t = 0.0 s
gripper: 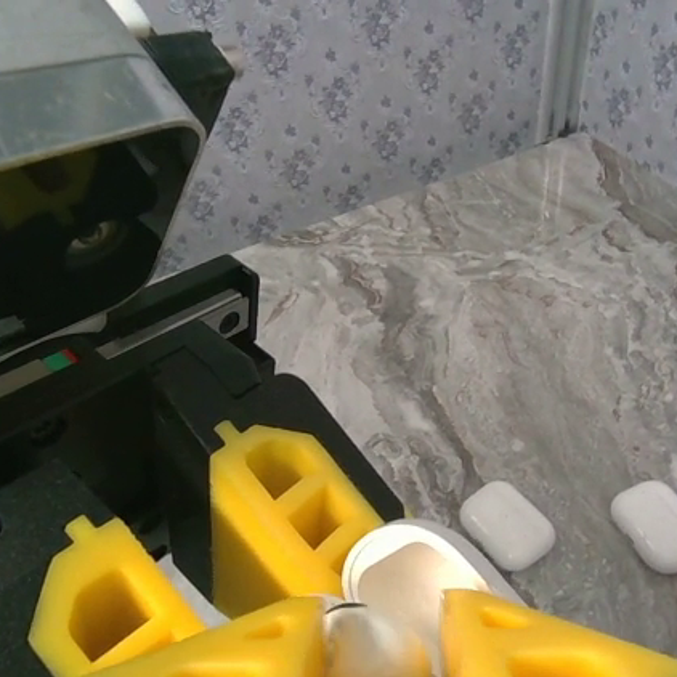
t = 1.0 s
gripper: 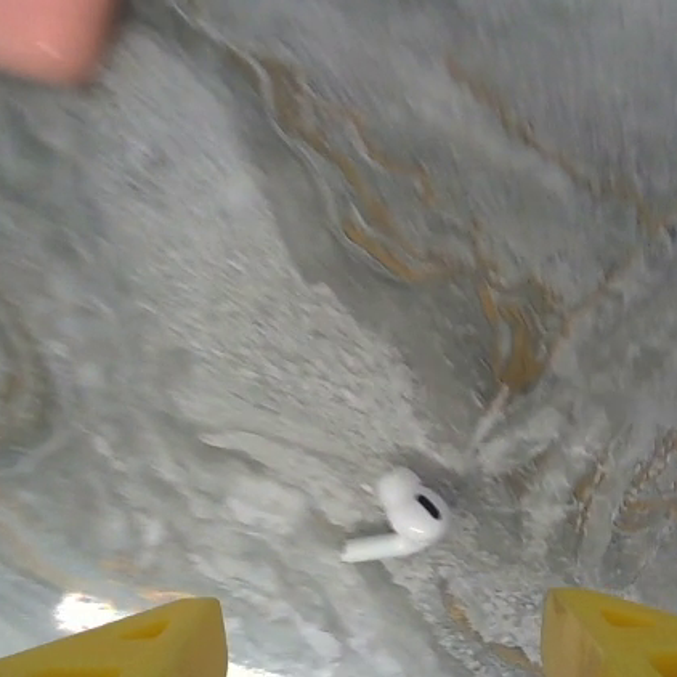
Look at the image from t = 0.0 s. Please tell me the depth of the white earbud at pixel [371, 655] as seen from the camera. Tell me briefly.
81 mm from the camera.

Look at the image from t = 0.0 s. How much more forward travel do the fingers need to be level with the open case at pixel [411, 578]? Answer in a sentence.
That'd be 7 mm.

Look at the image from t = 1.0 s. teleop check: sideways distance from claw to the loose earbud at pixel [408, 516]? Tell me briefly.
Something like 7 mm right.

